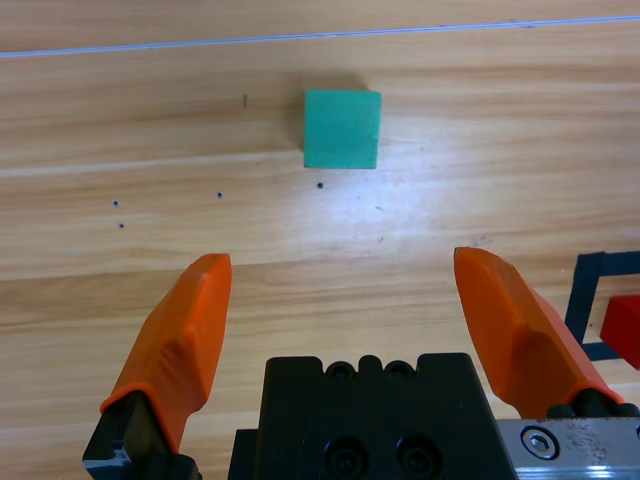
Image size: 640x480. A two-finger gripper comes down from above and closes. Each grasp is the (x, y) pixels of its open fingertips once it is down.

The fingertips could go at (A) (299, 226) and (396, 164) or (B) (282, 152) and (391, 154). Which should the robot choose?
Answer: B

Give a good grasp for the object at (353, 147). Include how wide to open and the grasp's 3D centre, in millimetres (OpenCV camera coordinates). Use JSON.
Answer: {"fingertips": [[286, 125], [389, 126]], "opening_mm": 61, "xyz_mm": [12, -70, 236]}

